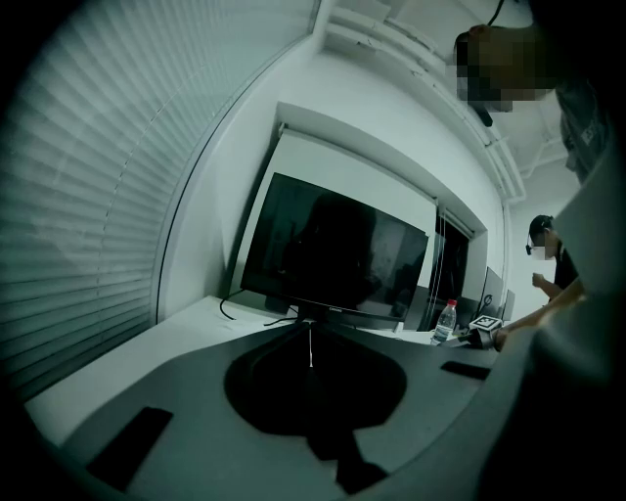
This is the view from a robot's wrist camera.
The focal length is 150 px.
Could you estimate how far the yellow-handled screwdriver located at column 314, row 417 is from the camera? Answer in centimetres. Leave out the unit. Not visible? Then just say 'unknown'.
unknown
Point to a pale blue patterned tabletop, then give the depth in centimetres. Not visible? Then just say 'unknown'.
unknown
Check whether the camera can see a monitor.
Yes.
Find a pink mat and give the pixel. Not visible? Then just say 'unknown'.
unknown
distance from pixel column 419, row 179 to pixel column 233, row 288? Answer in centimetres. Leave out the unit.
147.3
camera to pixel column 410, row 287 distance pls
Answer in centimetres. Leave out the unit.
50.5
